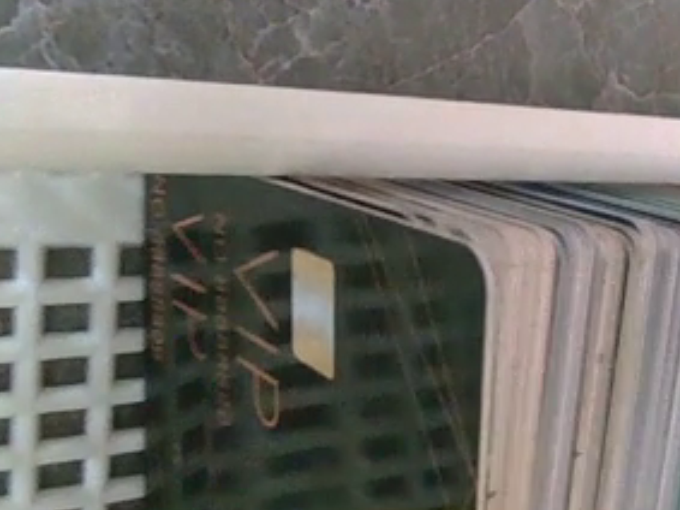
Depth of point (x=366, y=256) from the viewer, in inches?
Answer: 3.3 in
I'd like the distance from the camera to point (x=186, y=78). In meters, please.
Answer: 0.128 m
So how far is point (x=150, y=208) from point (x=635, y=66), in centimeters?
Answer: 9.4 cm
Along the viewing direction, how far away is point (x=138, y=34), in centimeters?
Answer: 12.4 cm
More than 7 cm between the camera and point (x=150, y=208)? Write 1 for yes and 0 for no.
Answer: 1
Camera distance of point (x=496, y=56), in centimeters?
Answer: 15.2 cm
